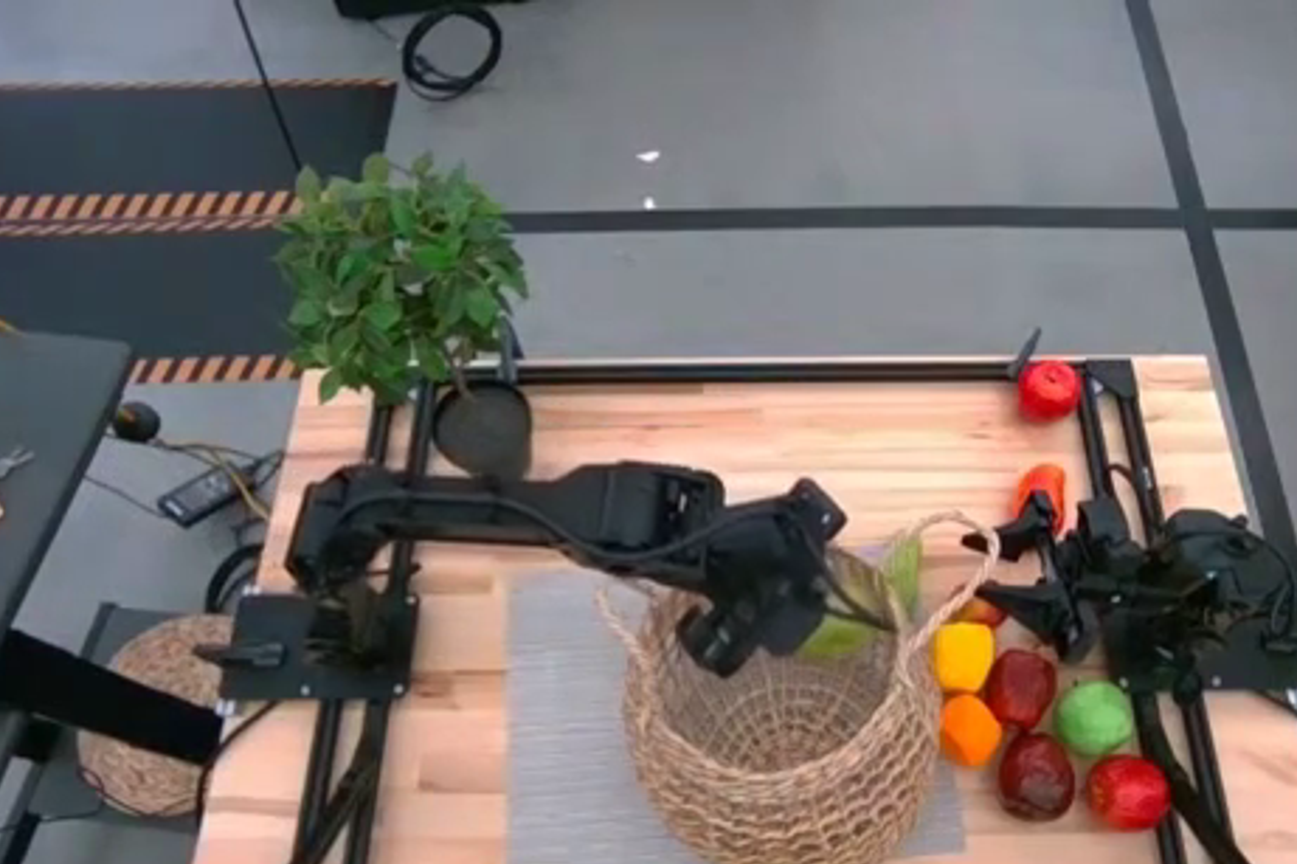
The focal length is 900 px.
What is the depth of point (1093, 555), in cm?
80.5
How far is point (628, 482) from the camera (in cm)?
62.0
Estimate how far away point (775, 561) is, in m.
0.621
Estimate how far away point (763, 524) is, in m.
0.609
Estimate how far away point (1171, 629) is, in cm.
91.6
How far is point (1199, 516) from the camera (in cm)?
78.3
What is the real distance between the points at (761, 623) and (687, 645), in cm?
9.4
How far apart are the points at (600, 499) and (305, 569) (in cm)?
24.2
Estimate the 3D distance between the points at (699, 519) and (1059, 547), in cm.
40.2
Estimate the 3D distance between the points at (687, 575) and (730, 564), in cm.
3.2
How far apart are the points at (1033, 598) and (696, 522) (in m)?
0.345
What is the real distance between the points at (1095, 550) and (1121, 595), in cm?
6.9
